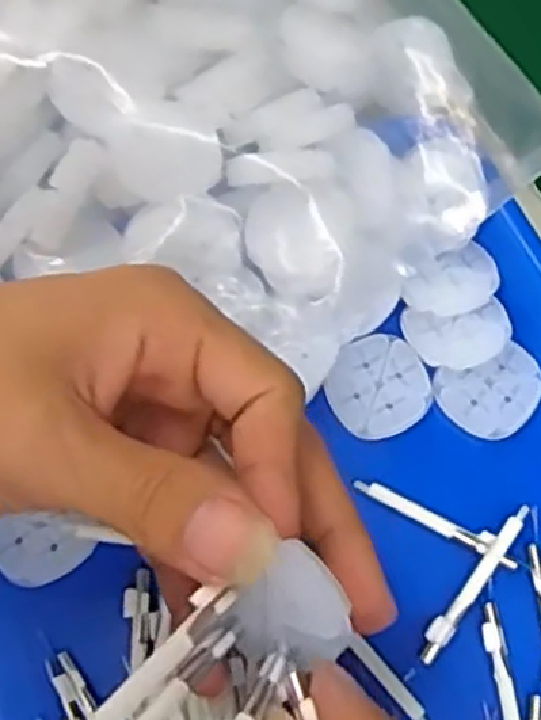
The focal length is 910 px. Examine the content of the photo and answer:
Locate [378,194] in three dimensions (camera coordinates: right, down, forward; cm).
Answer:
(3.8, -5.8, 31.3)

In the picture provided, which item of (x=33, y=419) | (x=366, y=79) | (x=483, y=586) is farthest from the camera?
(x=366, y=79)

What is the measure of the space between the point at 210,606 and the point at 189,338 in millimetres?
64

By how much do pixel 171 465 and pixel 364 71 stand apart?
0.616 feet

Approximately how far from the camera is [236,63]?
30.9cm

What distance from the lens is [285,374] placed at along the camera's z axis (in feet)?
0.742

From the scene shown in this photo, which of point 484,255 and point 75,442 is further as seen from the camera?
point 484,255

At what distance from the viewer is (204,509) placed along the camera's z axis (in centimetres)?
19.9

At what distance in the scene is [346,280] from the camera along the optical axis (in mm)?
292

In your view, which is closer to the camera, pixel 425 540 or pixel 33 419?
pixel 33 419

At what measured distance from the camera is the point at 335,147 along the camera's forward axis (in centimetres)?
30.9

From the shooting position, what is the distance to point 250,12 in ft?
1.082

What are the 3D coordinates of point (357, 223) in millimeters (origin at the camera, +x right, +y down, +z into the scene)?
(30, -47, 307)

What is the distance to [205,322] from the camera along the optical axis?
8.94 inches

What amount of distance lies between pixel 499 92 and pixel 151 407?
0.190 m

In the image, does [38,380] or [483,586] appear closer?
[38,380]

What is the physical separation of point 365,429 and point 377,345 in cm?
3.1

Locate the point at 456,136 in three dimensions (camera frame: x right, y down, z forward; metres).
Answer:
(0.065, -0.078, 0.312)

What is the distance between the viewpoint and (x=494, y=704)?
0.285 m

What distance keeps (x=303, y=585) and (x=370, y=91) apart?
7.84 inches

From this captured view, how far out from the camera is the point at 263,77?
311 millimetres

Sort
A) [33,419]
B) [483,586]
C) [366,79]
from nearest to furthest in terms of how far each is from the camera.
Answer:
[33,419] → [483,586] → [366,79]
